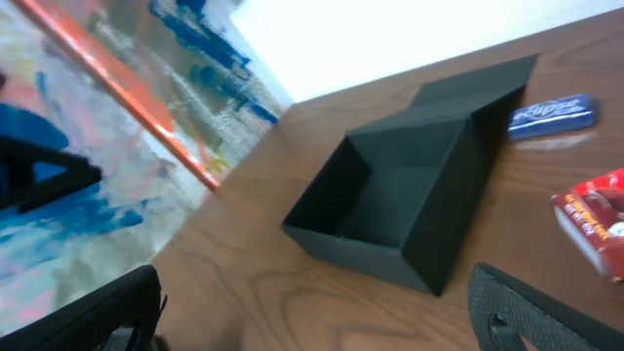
After a vertical flip of this frame, where would the blue Eclipse pack appear: left or right? Answer: Right
Relative to the blue Eclipse pack, which way, left or right in the camera view, is the gripper's sideways misalignment? Answer: Left
